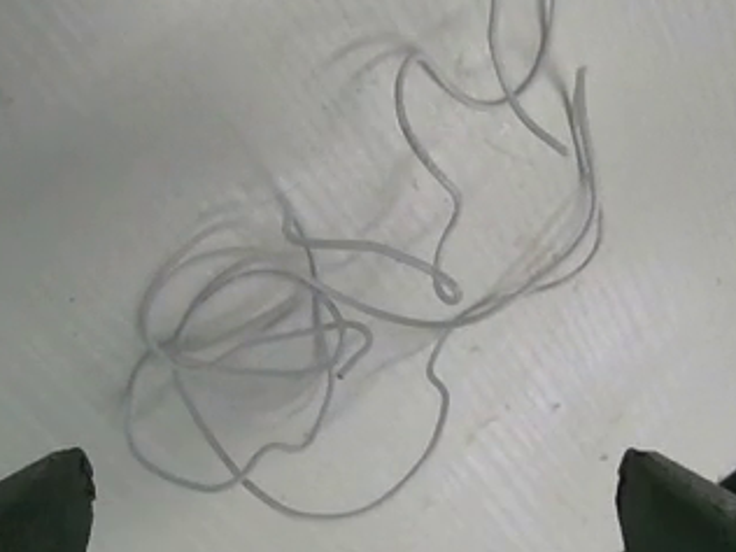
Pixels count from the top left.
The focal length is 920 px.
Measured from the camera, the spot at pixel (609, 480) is 29 centimeters away.
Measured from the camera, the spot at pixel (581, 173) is 24 centimeters away.
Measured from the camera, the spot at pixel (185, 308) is 22 centimeters away.
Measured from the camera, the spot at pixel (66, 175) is 20 centimeters away.
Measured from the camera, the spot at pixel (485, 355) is 25 centimeters away.
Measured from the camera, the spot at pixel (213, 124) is 21 centimeters away.
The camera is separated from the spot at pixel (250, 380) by 23 centimeters.
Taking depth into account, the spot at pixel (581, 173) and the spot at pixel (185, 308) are 11 centimeters apart.
